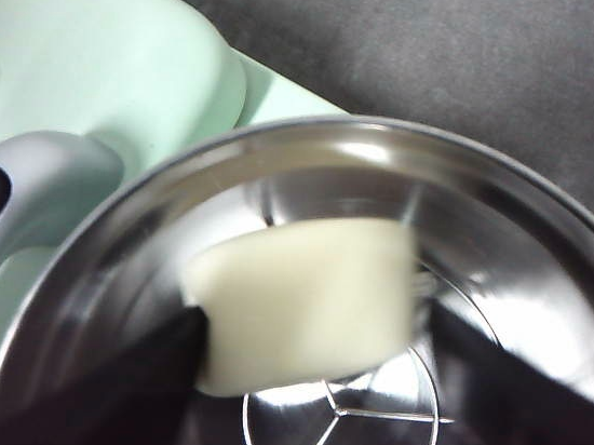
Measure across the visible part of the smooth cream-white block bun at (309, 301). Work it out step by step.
Physical size: about 4.2 cm
Edges: (297, 223), (322, 379)
Size in the image = sqrt((322 - 297)^2 + (379 - 223)^2) = 158 px
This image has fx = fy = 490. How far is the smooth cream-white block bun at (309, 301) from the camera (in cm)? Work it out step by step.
Distance = focal length * physical size / size in the image = 490 * 4.2 / 158 = 13.0 cm
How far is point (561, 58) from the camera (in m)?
0.244
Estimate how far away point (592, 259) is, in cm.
9.7
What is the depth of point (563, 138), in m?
0.239
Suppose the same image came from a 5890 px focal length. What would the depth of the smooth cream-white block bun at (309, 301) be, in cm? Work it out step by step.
Distance = focal length * physical size / size in the image = 5890 * 4.2 / 158 = 156.6 cm
